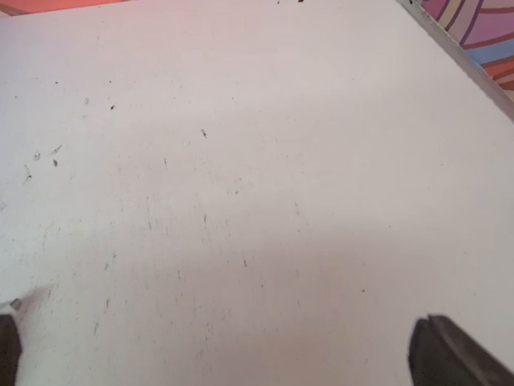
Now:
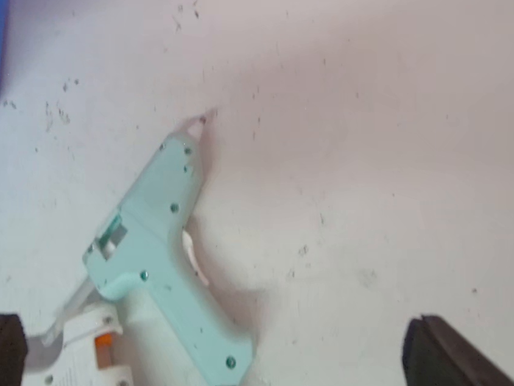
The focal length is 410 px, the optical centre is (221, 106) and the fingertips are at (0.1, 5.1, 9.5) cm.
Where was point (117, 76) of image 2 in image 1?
out of view
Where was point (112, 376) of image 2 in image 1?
out of view
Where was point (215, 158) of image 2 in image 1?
[31, 365]
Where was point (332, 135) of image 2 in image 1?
[208, 322]
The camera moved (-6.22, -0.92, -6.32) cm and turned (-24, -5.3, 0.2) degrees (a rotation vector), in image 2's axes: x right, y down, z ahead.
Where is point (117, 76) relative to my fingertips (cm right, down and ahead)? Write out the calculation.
Match in image 1: out of view, so can't triangulate
Depth ≈ 31.5 cm
Right of the camera = (x - centre x) · depth / focal length = (117 - 221) · 31.5 / 410 = -8.0 cm
Down from the camera = (y - centre y) · depth / focal length = (76 - 106) · 31.5 / 410 = -2.3 cm
From the fingertips = (right, down, depth) - fingertips = (-8.0, -2.3, 31.5) - (0.1, 5.1, 9.5) = (-8.1, -7.4, 22.0) cm
Would closing now pinch that exact spot? no
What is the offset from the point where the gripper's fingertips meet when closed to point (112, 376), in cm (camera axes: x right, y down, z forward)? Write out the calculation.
Match in image 1: out of view, so can't triangulate
Depth ≈ 22.2 cm
Right of the camera ≈ -5.9 cm
Down from the camera ≈ 13.6 cm
From the fingertips = (right, down, depth) - fingertips = (-5.9, 13.6, 22.2) - (0.1, 5.1, 9.5) = (-6.0, 8.5, 12.7) cm
Would closing now pinch that exact spot? no
